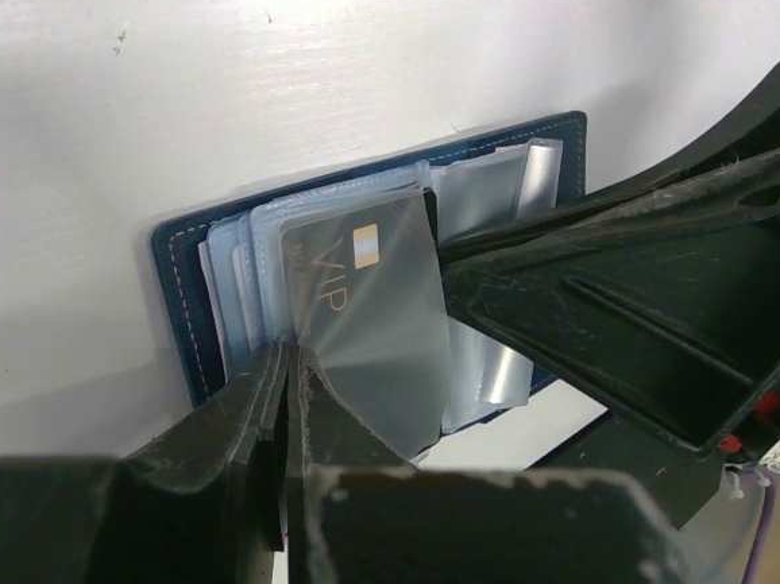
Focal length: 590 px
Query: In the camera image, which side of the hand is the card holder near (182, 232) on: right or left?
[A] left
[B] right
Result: A
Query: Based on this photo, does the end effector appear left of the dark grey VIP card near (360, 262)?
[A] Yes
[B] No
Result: A
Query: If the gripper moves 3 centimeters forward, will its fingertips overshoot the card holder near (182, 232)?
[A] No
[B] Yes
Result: B
